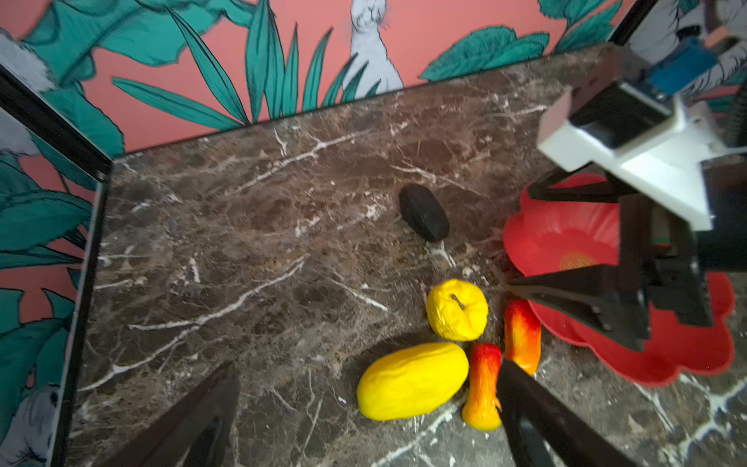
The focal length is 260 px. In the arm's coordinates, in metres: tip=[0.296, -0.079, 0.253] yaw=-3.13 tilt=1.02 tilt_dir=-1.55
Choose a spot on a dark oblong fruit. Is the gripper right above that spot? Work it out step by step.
Dark oblong fruit: pixel (421, 209)
Going straight down, the gripper lands at: (368, 392)
Error right in the image ≈ 0.078 m
Error up in the image ≈ 0.208 m
Image right, in the arm's axes = (cos(yaw), sin(yaw)) = (cos(-3.13), sin(-3.13)) = (-1.000, -0.012)
Image up, in the arm's axes = (-sin(yaw), cos(yaw)) = (0.012, -1.000)
Move = error right * image right + error up * image up = 0.078 * (-1.000, -0.012) + 0.208 * (0.012, -1.000) = (-0.076, -0.209) m
Goal = tip + move = (0.296, -0.079) + (-0.076, -0.209) = (0.220, -0.288) m
Distance to move = sqrt((-0.076)^2 + (-0.209)^2) = 0.222 m
Lined up (within 0.02 m)? 0.222 >= 0.02, so no
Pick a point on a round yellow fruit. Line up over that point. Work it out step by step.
Round yellow fruit: pixel (457, 304)
Going straight down, the gripper lands at: (368, 392)
Error right in the image ≈ 0.104 m
Error up in the image ≈ 0.080 m
Image right, in the arm's axes = (cos(yaw), sin(yaw)) = (cos(-3.13), sin(-3.13)) = (-1.000, -0.012)
Image up, in the arm's axes = (-sin(yaw), cos(yaw)) = (0.012, -1.000)
Move = error right * image right + error up * image up = 0.104 * (-1.000, -0.012) + 0.080 * (0.012, -1.000) = (-0.103, -0.081) m
Goal = tip + move = (0.296, -0.079) + (-0.103, -0.081) = (0.193, -0.160) m
Distance to move = sqrt((-0.103)^2 + (-0.081)^2) = 0.131 m
Lined up before the move (within 0.02 m)? 0.131 >= 0.02, so no
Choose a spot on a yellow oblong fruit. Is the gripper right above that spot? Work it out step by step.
Yellow oblong fruit: pixel (411, 381)
Going straight down, the gripper lands at: (368, 392)
Error right in the image ≈ 0.044 m
Error up in the image ≈ 0.008 m
Image right, in the arm's axes = (cos(yaw), sin(yaw)) = (cos(-3.13), sin(-3.13)) = (-1.000, -0.012)
Image up, in the arm's axes = (-sin(yaw), cos(yaw)) = (0.012, -1.000)
Move = error right * image right + error up * image up = 0.044 * (-1.000, -0.012) + 0.008 * (0.012, -1.000) = (-0.044, -0.009) m
Goal = tip + move = (0.296, -0.079) + (-0.044, -0.009) = (0.252, -0.088) m
Distance to move = sqrt((-0.044)^2 + (-0.009)^2) = 0.045 m
Lined up (within 0.02 m)? 0.045 >= 0.02, so no
